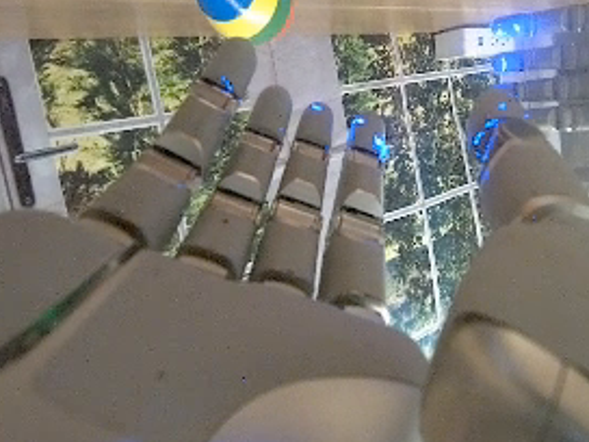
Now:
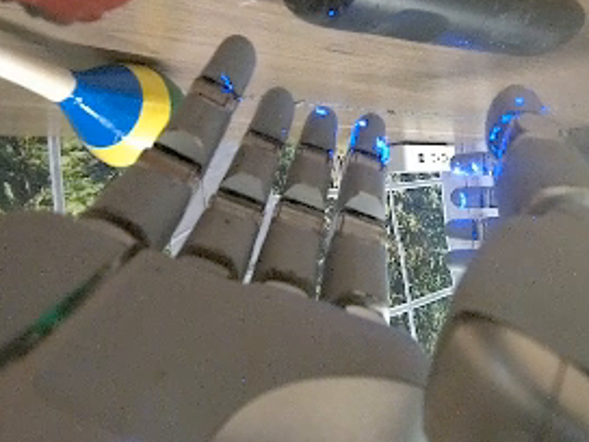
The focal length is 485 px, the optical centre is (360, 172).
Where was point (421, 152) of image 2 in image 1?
[480, 35]
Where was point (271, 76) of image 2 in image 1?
out of view
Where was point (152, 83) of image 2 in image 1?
out of view
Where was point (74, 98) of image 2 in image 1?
out of view
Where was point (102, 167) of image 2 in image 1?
[188, 64]
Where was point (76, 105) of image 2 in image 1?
out of view
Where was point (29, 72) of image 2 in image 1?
out of view
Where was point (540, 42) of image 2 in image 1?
out of view
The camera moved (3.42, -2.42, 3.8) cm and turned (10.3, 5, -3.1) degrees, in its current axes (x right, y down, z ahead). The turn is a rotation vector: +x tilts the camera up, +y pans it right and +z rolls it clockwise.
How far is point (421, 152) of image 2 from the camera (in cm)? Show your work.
Same point in image 1: (480, 35)
Lens distortion: small, but non-square pixels can throw off triangulation
Depth by eye ~ 84.8 cm
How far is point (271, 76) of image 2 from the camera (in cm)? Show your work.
Same point in image 1: out of view, so can't triangulate
Depth by eye ~ 33.6 cm
